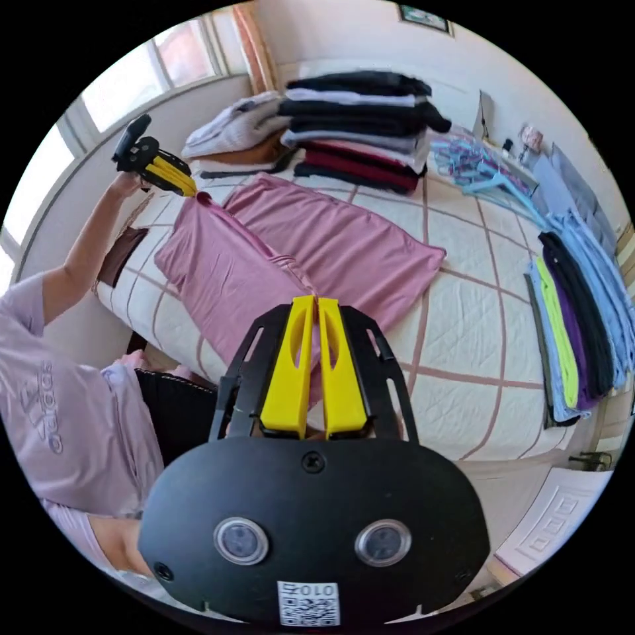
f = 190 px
(1) How far back from the lens is the bed seen at (x=463, y=344), in inches? Don't use digits.
Solution: ten inches
